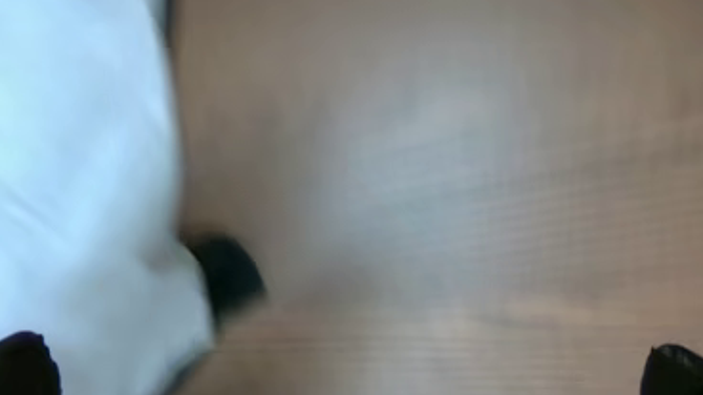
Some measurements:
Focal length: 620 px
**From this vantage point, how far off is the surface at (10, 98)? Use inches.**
about 13.2 inches

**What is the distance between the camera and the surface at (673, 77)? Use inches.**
about 15.3 inches

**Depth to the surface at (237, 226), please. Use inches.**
about 14.5 inches

